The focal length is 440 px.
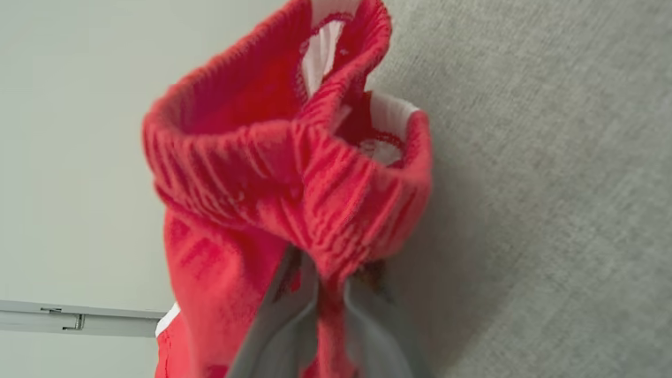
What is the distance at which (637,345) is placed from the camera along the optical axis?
0.08 m

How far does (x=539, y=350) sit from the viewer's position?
0.09 meters

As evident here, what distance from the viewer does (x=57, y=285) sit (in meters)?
0.74

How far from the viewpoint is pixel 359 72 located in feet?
0.36

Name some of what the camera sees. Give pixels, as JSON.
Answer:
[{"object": "bunched waistband", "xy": [298, 177]}]

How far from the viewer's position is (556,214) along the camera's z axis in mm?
90

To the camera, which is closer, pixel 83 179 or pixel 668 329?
pixel 668 329

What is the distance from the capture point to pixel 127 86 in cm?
59.7

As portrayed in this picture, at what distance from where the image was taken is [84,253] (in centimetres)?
72.1

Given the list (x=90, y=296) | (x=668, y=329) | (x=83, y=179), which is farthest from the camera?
(x=90, y=296)

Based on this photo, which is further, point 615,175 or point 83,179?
point 83,179

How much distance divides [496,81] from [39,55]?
610mm

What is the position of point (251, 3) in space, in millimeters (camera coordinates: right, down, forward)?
(-114, -252, 596)

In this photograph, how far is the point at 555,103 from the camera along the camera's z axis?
94mm

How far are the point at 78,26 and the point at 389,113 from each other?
1.852ft

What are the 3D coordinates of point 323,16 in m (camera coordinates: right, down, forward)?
(-0.003, -0.044, 0.114)

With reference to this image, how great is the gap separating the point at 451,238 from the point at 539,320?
1.10 inches

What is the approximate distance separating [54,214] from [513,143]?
737 mm
